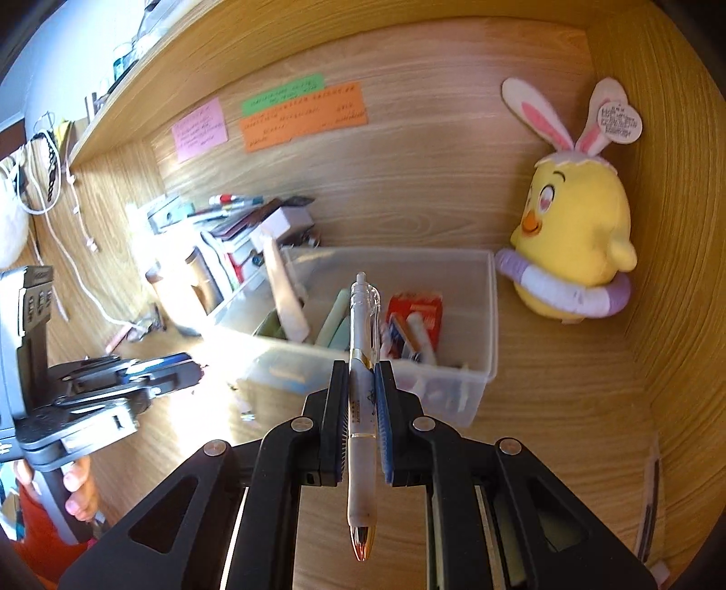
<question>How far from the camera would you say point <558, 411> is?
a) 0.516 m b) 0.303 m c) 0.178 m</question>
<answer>c</answer>
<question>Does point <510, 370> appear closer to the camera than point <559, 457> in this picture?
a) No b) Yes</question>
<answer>a</answer>
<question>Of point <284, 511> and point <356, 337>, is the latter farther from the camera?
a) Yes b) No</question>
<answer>a</answer>
